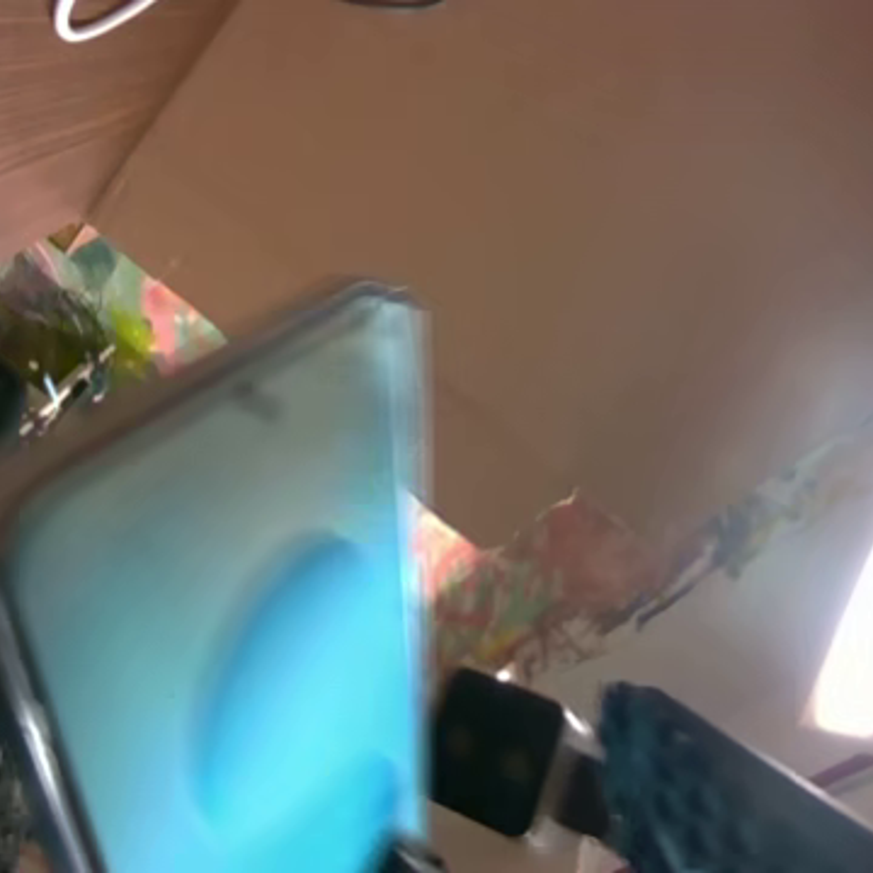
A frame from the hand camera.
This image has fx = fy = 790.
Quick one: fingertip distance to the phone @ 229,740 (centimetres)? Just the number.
1.7
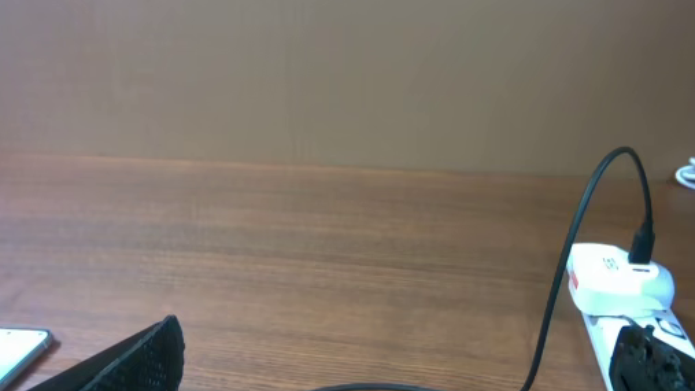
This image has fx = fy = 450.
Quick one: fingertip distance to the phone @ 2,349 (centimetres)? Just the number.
38.2
